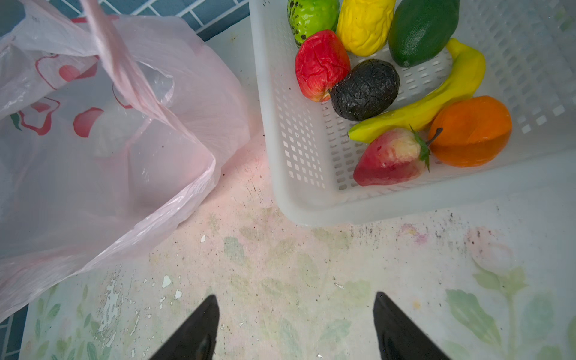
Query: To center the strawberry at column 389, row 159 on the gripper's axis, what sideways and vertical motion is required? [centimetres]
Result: Aligning the claw with the strawberry at column 389, row 159 in the end effector's frame takes 9.5 cm to the right and 2.1 cm up.
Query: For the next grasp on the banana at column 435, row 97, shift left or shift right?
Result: Hmm, right.
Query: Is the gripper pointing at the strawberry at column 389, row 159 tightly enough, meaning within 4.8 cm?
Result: No
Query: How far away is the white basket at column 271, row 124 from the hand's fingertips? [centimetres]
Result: 15.6 cm away.
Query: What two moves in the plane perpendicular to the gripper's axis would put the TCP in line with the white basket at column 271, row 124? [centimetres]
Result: The sideways and vertical offset from the gripper's axis to the white basket at column 271, row 124 is 2.1 cm to the left and 4.8 cm up.
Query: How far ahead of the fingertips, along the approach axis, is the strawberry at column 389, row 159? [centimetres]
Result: 12.5 cm.
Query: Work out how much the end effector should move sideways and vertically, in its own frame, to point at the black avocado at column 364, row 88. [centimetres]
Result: It's 8.2 cm to the right and 7.8 cm up in the gripper's frame.
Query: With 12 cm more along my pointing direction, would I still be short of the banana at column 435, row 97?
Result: Yes
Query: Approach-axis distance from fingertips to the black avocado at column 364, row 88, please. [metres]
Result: Approximately 0.186 m.
